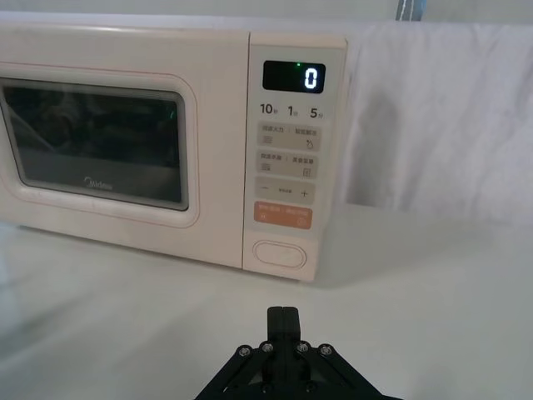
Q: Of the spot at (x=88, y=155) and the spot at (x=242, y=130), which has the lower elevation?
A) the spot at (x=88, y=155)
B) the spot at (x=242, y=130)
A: A) the spot at (x=88, y=155)
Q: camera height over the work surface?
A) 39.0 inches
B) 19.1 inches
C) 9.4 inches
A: C) 9.4 inches
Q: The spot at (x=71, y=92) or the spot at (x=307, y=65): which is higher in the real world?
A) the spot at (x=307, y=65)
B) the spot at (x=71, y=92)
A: A) the spot at (x=307, y=65)
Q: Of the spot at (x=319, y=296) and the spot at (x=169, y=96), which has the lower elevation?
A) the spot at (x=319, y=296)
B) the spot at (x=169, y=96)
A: A) the spot at (x=319, y=296)
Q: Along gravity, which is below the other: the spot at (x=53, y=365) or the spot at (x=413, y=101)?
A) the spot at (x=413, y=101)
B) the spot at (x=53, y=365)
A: B) the spot at (x=53, y=365)
